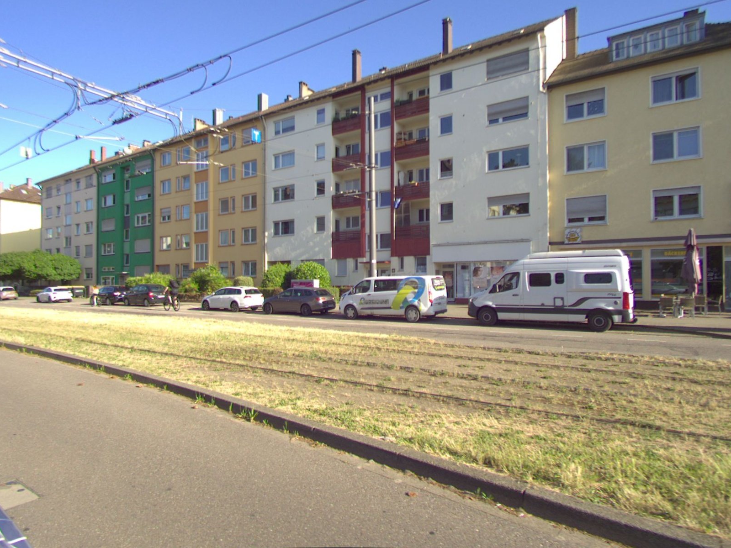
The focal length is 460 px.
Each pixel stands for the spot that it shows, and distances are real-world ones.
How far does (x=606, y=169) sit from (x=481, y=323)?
44.7ft

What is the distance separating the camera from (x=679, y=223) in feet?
76.4

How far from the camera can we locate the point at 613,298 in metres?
16.0

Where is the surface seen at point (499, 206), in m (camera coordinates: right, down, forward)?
(7.95, -3.93, 27.63)

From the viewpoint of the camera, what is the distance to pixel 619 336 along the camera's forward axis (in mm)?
12482

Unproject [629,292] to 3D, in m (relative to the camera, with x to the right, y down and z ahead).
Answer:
(8.81, 0.61, 15.76)

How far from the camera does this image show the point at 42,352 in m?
8.41

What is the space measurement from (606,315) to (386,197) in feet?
71.5

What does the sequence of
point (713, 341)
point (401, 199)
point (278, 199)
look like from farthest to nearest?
point (278, 199), point (401, 199), point (713, 341)

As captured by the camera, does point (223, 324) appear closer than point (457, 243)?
Yes

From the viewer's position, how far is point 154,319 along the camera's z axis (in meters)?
13.7

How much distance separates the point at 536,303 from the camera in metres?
17.3

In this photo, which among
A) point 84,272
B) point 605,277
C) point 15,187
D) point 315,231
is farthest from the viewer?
point 15,187

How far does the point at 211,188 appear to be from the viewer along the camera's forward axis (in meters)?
41.9

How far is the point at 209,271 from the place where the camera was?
3806 cm

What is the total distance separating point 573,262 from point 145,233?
146ft

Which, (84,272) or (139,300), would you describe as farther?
(84,272)

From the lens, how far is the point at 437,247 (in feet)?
96.7

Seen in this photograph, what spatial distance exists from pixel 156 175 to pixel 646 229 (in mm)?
43718

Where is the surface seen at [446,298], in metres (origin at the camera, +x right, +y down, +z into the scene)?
(3.67, 1.09, 21.03)

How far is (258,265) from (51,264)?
30.3m

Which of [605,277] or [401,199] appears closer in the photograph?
[605,277]

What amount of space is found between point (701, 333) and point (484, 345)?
859 cm
